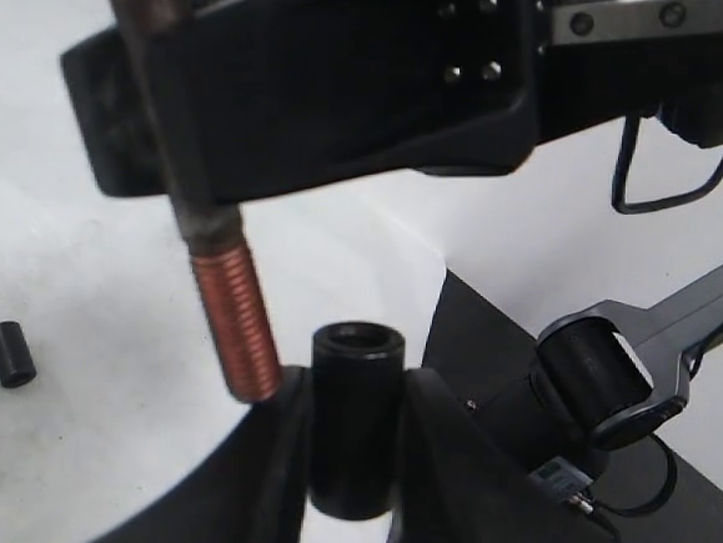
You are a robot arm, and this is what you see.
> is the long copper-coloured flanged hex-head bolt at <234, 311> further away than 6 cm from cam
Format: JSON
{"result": true}
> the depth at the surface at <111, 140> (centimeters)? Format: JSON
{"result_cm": 8.1}
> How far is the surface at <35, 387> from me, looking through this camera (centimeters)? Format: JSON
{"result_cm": 34.5}
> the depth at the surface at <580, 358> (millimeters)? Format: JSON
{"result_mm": 486}
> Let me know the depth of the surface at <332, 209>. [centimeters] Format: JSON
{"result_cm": 69.3}
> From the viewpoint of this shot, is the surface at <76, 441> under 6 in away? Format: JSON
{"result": false}
